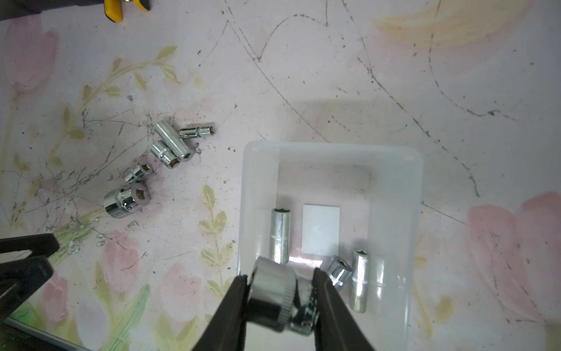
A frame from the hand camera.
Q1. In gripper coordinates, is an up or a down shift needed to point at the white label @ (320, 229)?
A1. down

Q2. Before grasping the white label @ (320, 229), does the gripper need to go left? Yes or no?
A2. no

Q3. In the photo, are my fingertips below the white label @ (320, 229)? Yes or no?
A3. yes

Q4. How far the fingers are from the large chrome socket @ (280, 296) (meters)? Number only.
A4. 0.016

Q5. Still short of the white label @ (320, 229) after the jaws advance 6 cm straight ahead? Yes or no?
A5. yes

